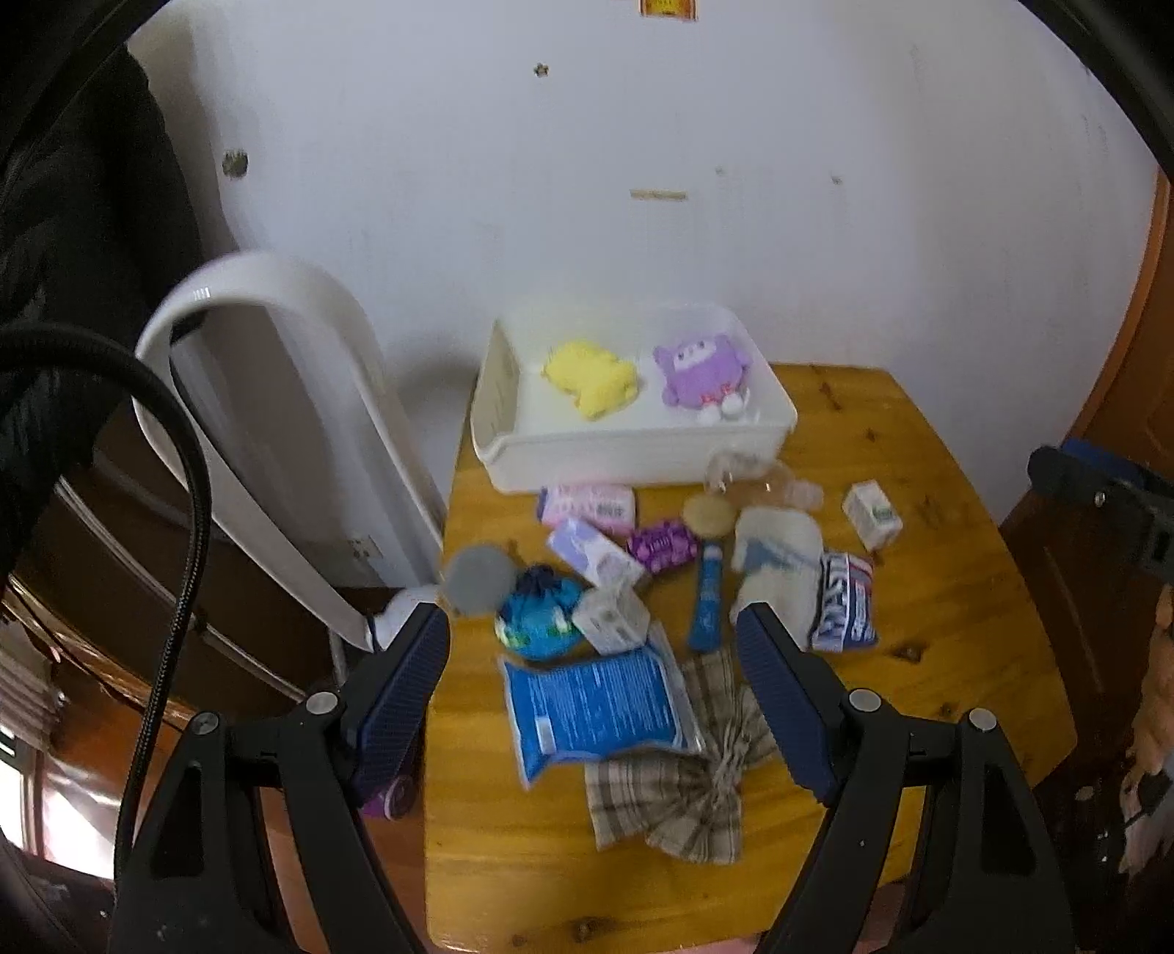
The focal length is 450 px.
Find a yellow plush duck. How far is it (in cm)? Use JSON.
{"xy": [601, 382], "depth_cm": 49.1}
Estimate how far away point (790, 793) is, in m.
0.247
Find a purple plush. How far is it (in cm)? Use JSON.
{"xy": [703, 369], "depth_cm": 49.6}
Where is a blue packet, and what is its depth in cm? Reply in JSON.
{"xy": [593, 710], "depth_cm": 26.8}
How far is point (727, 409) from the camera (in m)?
0.476
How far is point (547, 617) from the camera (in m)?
0.322
